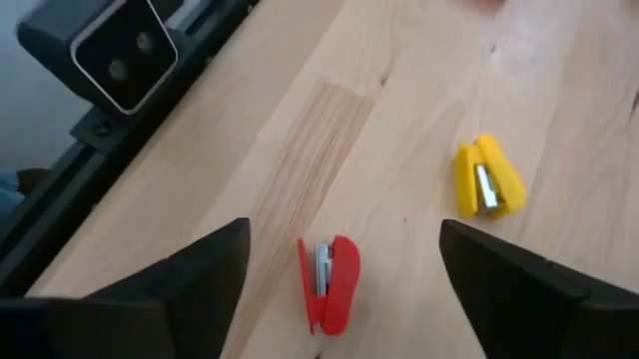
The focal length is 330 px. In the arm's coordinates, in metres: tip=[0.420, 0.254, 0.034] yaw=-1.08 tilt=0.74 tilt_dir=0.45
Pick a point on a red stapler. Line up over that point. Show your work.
Red stapler: pixel (327, 284)
Spot straight below the gripper: (340, 249)
Error right in the image ≈ -0.005 m
Error up in the image ≈ -0.014 m
Image right, in the arm's axes = (cos(yaw), sin(yaw)) = (cos(-1.08), sin(-1.08)) = (0.471, -0.882)
Image up, in the arm's axes = (-sin(yaw), cos(yaw)) = (0.882, 0.471)
Move = error right · image right + error up · image up = -0.005 · (0.471, -0.882) + (-0.014) · (0.882, 0.471) = (-0.015, -0.002) m
Goal = tip + move = (0.420, 0.254) + (-0.015, -0.002) = (0.405, 0.252) m
Length of the move = √((-0.015)² + (-0.002)²) = 0.015 m
Lined up already (within 0.02 m)? 0.015 < 0.02, so yes
